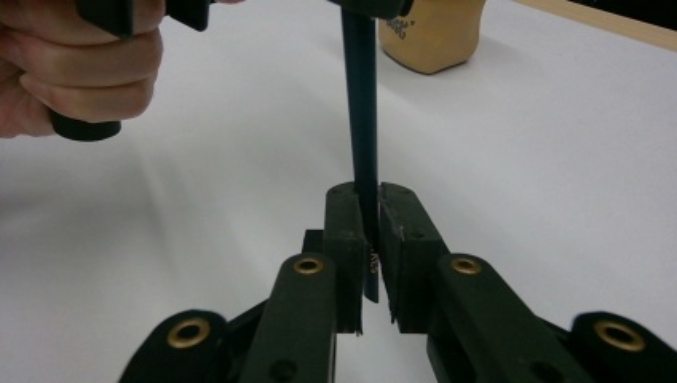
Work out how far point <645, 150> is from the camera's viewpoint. 20.3 centimetres
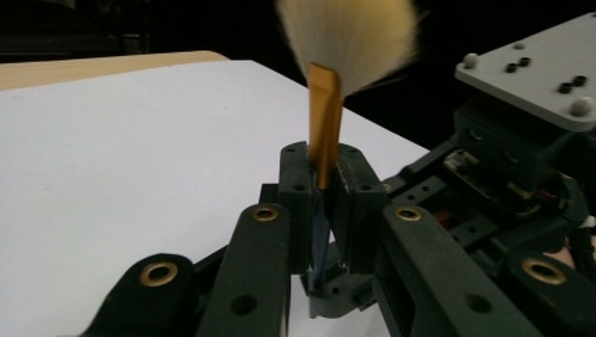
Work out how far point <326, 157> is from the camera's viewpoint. 9.4 centimetres
